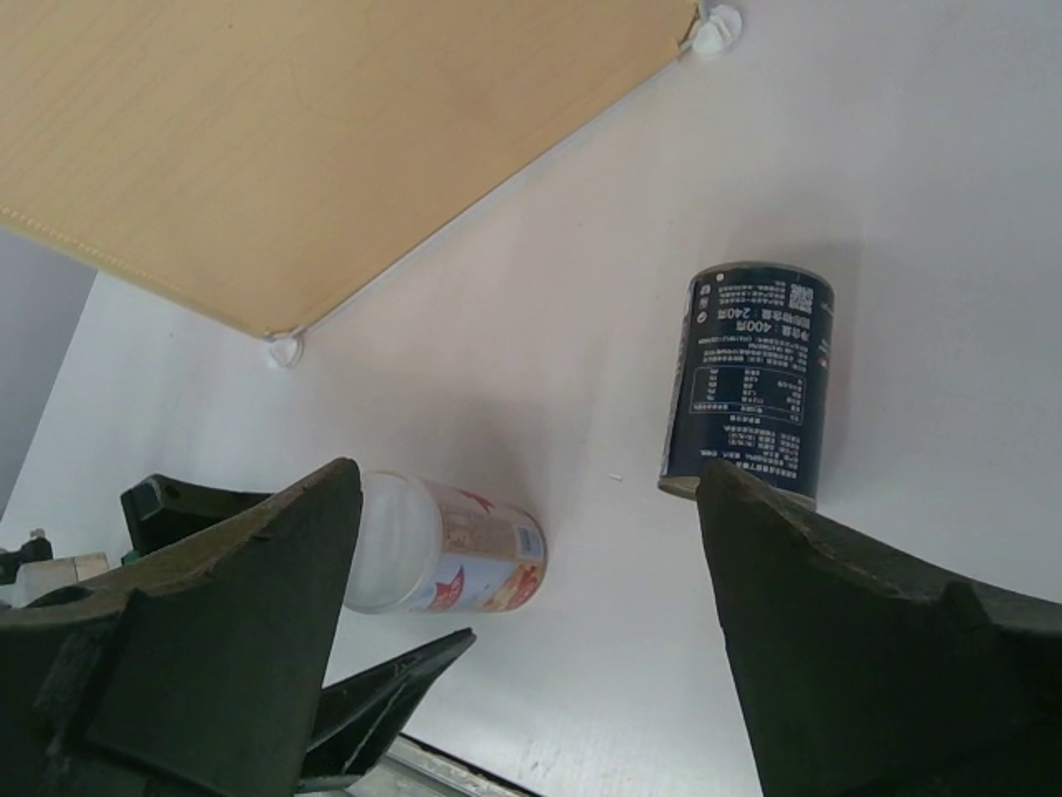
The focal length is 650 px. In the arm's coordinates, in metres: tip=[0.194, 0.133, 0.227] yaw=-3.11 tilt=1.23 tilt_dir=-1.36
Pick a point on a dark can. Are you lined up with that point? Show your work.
Dark can: at (754, 356)
Spot straight below the gripper: (716, 541)
Gap right in the picture ≈ 0.035 m
Gap up in the picture ≈ 0.076 m
Picture right, in the arm's axes = (cos(yaw), sin(yaw)) = (cos(-3.11), sin(-3.11)) = (-1.000, -0.032)
Picture up, in the arm's axes = (-sin(yaw), cos(yaw)) = (0.032, -1.000)
Move = gap right × picture right + gap up × picture up = 0.035 × (-1.000, -0.032) + 0.076 × (0.032, -1.000) = (-0.033, -0.077) m
New position = tip + move = (0.194, 0.133) + (-0.033, -0.077) = (0.161, 0.056) m
Length of the move = √((-0.033)² + (-0.077)²) = 0.084 m
Lined up (within 0.02 m)? 0.084 ≥ 0.02, so no
